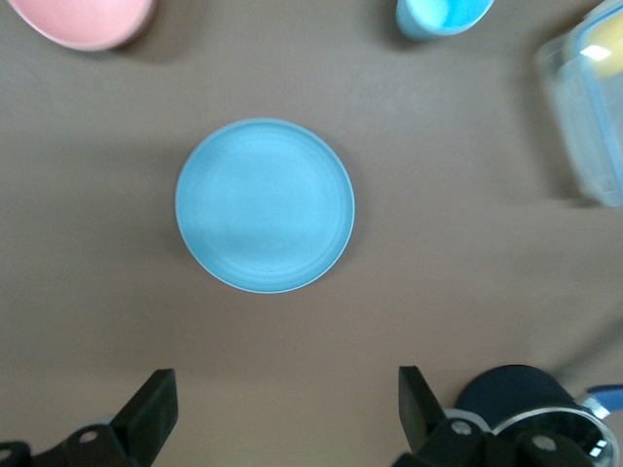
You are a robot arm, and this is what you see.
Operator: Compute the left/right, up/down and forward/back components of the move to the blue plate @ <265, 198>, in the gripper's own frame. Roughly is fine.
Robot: 4 centimetres to the left, 7 centimetres up, 28 centimetres forward
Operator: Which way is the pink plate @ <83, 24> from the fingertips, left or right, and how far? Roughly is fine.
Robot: 22 centimetres to the left
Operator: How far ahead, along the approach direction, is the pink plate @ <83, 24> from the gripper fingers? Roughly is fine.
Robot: about 24 centimetres
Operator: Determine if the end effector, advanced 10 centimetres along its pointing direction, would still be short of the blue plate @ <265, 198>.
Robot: yes
